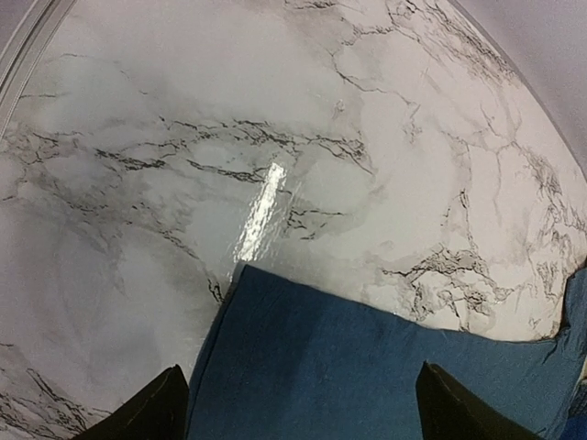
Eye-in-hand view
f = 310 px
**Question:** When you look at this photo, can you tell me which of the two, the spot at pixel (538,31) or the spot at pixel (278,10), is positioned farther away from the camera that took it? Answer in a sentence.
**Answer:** Between the spot at pixel (538,31) and the spot at pixel (278,10), the object deeper in the scene is the spot at pixel (538,31).

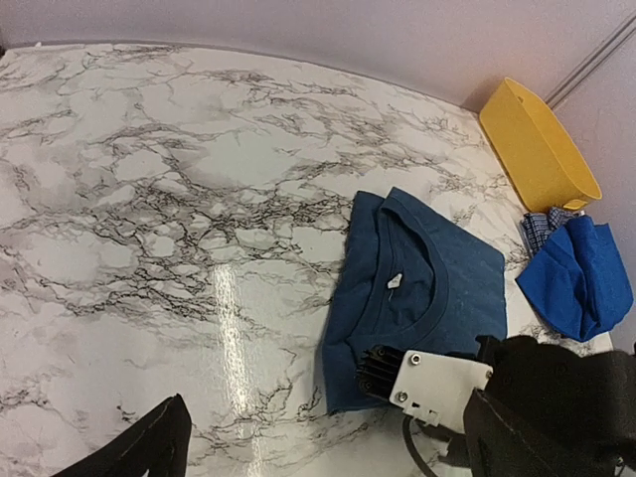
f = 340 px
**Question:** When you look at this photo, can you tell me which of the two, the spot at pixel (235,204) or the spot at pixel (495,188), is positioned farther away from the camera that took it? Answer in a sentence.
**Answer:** Between the spot at pixel (235,204) and the spot at pixel (495,188), the object deeper in the scene is the spot at pixel (495,188).

